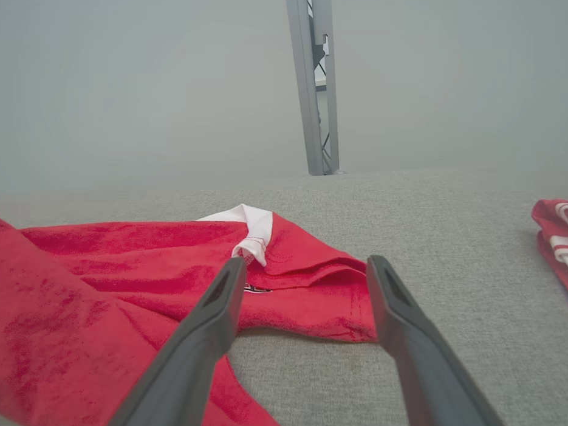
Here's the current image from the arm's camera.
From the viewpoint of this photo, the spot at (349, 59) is 0.562 meters away.
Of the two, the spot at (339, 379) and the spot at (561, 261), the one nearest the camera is the spot at (339, 379).
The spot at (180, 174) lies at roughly 0.735 meters from the camera.
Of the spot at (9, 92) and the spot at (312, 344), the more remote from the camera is the spot at (9, 92).
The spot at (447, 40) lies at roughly 0.513 meters from the camera.
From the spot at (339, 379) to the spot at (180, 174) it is 0.670 meters.
